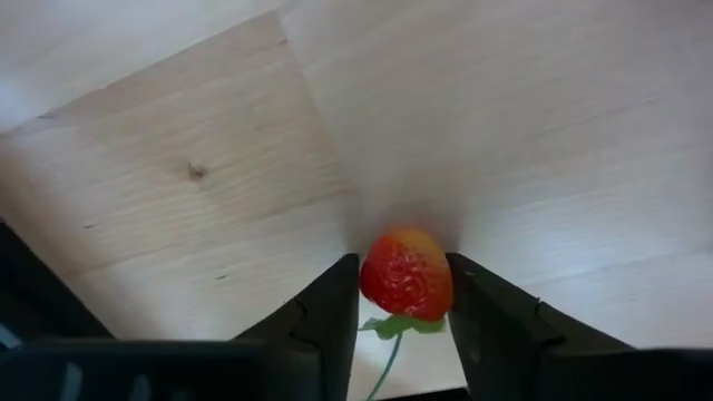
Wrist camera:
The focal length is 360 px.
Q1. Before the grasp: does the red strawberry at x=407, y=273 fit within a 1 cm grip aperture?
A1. No

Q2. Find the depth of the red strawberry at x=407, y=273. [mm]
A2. Looks like 91 mm.

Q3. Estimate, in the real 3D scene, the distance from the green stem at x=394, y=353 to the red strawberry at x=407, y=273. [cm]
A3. I get 6 cm.

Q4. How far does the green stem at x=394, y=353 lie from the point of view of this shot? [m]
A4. That's 0.13 m.

